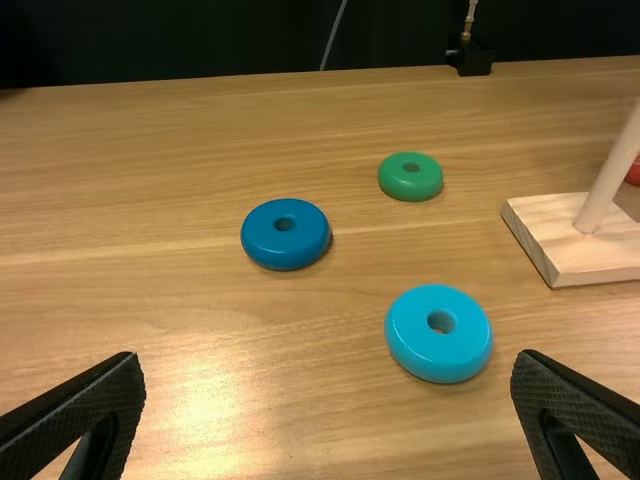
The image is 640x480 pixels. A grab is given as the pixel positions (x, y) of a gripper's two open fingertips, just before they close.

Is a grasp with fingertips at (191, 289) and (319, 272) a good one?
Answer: No

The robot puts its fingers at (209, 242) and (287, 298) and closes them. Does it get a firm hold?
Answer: No

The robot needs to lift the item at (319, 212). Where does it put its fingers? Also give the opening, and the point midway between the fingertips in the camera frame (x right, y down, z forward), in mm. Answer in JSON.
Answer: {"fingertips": [[228, 245], [343, 233]], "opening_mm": 88, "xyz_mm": [-28, 1, 302]}

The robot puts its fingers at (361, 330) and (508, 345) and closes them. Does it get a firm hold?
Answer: Yes

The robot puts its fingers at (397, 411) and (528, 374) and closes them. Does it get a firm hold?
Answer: No

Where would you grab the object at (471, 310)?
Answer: [[370, 314], [507, 366]]

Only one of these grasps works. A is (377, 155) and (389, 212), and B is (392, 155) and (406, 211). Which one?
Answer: B

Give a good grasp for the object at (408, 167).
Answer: [[366, 176], [453, 187]]

